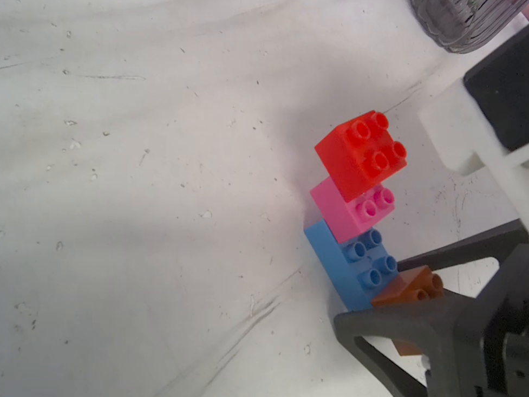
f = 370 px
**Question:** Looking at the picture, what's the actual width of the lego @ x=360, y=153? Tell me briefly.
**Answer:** Looks like 35 mm.

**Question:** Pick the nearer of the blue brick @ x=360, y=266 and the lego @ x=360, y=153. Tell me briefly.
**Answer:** The lego, I think.

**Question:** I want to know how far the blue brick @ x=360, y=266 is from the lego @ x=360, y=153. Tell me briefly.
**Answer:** Approximately 60 mm.

